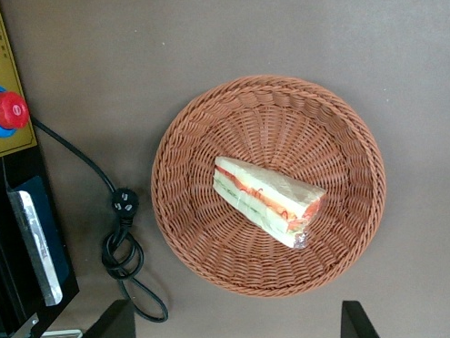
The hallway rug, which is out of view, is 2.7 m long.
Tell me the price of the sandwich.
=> I can't tell the sandwich's price from the photo.
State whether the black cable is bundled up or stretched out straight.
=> Bundled up
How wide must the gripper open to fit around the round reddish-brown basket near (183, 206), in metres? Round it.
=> 0.29 m
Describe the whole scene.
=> A wrapped sandwich wedge lies in a round, reddish-brown woven basket on a plain grey surface. To the left is a black and yellow piece of equipment with a red button, and a bundled black cable runs beside it. Two dark gripper tips show at the bottom edge.
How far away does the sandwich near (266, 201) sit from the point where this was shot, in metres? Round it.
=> 0.39 m
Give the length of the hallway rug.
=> The hallway rug is 2.7 m long.
